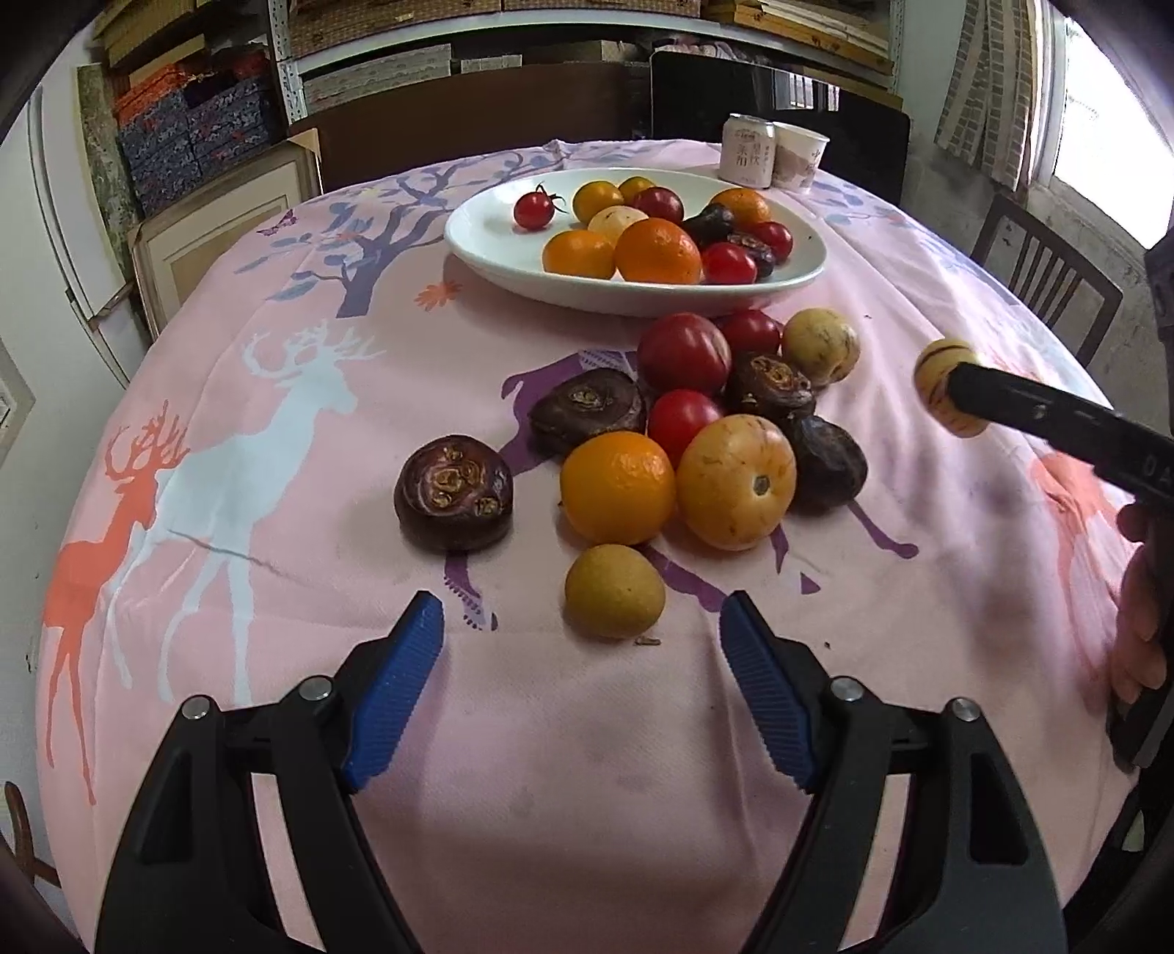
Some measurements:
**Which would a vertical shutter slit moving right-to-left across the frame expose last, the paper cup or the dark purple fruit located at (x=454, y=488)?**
The dark purple fruit

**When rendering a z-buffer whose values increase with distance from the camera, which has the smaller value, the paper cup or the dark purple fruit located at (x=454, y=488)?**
The dark purple fruit

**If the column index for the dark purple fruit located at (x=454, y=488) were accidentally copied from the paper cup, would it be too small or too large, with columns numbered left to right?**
Too large

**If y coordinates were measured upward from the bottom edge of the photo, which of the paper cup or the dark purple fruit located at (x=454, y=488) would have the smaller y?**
The dark purple fruit

